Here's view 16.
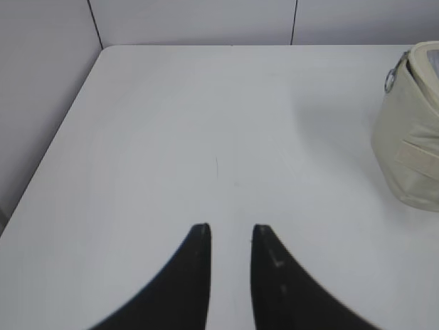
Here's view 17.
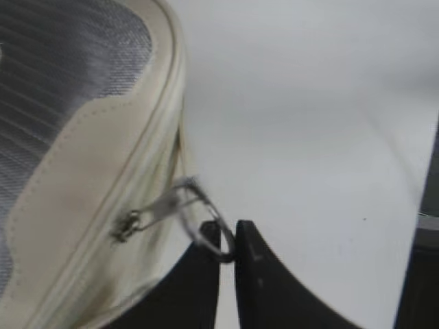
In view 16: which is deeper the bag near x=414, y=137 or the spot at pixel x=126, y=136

The spot at pixel x=126, y=136

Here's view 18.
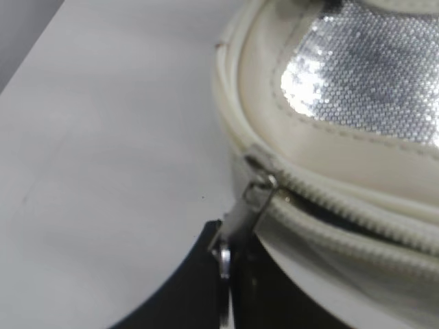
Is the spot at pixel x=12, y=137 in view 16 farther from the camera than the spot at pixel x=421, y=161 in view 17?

Yep

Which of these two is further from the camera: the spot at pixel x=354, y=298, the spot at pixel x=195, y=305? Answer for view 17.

The spot at pixel x=354, y=298

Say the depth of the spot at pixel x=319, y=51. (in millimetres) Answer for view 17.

285mm

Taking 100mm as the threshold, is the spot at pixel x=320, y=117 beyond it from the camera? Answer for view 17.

Yep

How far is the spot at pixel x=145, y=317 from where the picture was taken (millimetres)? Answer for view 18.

64mm

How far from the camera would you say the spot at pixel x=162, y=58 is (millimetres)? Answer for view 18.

275mm

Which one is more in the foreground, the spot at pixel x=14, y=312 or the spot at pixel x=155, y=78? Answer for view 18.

The spot at pixel x=14, y=312

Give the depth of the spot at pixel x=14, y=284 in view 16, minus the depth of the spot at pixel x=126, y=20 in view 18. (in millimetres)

64mm

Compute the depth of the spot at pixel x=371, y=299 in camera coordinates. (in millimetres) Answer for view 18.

183mm

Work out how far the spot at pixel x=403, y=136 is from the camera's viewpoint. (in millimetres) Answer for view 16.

395mm

